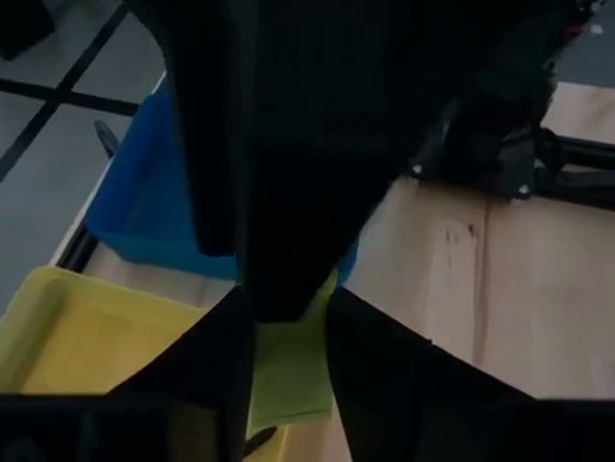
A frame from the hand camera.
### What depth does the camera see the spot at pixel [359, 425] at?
roughly 8.4 centimeters

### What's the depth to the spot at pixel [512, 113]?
roughly 42.6 centimeters

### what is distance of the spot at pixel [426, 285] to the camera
roughly 45.1 centimeters

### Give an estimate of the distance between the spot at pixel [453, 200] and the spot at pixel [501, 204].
roughly 4.8 centimeters

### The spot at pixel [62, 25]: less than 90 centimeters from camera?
no

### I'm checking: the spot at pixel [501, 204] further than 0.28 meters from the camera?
yes

